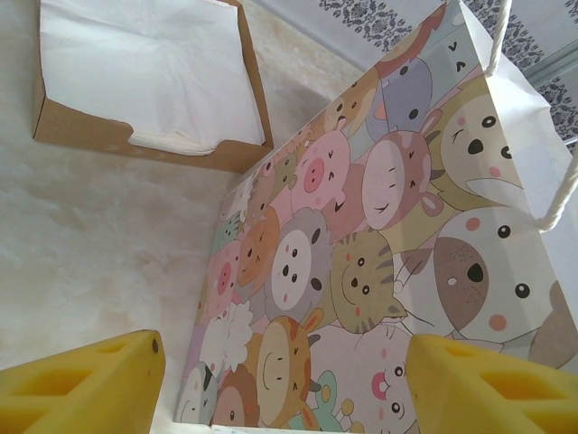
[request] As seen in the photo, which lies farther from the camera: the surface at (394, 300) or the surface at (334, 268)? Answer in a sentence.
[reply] The more distant is the surface at (334, 268).
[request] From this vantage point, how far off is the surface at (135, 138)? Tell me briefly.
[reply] Roughly 29.9cm from the viewpoint.
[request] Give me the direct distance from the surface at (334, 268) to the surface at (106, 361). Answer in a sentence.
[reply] That's roughly 13.2cm.
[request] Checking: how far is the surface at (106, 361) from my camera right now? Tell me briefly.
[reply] Around 7.3cm.
